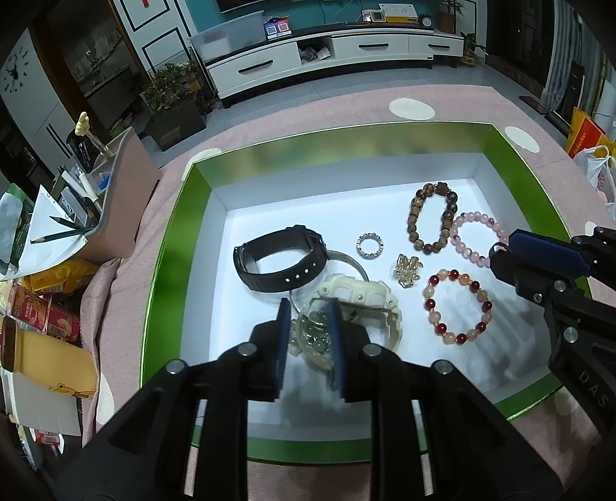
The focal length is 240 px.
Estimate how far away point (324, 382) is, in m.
0.14
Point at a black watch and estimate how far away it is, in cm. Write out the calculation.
Pixel: (298, 237)
Opposite edges: (239, 275), (325, 247)
Span in pixels = sqrt((325 - 239)^2 + (275 - 247)^2) = 90 px
True span: about 6.5 cm
Depth = focal length * true span / span in pixels = 240 * 6.5 / 90 = 17.3 cm
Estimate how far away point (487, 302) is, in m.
0.14
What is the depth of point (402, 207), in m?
0.20
